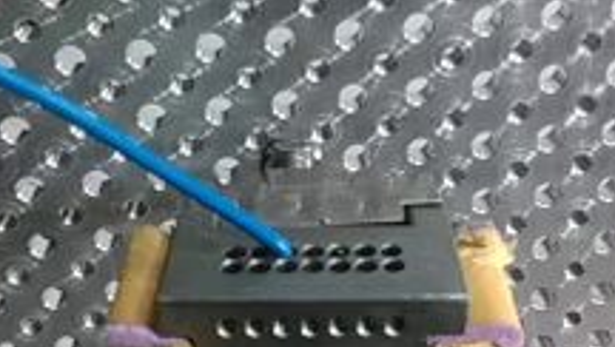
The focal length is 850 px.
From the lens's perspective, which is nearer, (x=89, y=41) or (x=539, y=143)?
(x=89, y=41)

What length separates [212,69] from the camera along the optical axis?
24.5 cm

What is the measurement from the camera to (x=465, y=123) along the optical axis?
0.259 m

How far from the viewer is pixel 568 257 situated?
284 mm

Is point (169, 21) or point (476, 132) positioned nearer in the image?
point (169, 21)

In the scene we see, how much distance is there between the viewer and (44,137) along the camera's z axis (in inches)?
9.85

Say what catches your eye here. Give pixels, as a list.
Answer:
- connector [311,288]

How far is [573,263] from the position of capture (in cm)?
28.8

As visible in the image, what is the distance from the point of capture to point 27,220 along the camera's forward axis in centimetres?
26.2

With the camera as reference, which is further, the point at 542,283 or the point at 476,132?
the point at 542,283

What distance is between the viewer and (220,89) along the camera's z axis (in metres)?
0.248

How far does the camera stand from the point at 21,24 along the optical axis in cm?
23.5

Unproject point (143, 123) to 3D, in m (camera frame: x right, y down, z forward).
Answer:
(-0.048, -0.015, 0.251)

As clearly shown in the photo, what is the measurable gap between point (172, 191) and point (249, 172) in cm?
2.4

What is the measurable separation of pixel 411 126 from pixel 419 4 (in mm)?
38

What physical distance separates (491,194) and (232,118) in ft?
0.282

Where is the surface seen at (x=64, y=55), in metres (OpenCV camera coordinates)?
(-0.068, -0.033, 0.240)

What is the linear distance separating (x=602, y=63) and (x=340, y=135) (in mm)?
80
